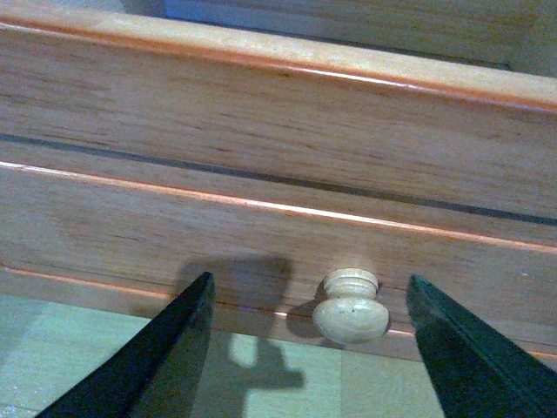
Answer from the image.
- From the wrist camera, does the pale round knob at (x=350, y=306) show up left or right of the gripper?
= right
